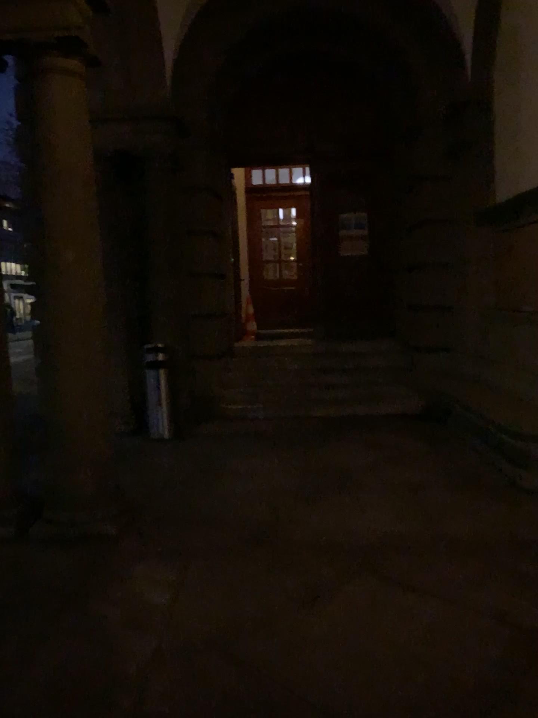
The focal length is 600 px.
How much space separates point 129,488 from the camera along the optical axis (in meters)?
4.69

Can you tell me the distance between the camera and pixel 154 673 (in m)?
2.39

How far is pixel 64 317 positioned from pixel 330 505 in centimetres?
218

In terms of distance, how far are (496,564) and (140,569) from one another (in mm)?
1925

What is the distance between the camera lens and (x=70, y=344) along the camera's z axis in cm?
376

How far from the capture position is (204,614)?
2816mm

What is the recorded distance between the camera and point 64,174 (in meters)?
3.68

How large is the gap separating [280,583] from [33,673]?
122cm

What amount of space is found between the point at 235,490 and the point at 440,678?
2450mm

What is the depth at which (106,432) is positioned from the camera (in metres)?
4.03

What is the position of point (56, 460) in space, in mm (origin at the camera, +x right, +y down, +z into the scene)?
(-1378, 707, 3896)

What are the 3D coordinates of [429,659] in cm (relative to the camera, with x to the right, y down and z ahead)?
(65, 124, 241)

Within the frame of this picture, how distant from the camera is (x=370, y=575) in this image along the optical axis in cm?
313

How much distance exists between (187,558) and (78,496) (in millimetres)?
935

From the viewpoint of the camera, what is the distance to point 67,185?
369 centimetres

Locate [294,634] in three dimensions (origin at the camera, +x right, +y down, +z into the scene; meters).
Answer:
(0.12, 1.24, 2.62)

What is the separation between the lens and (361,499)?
4242mm
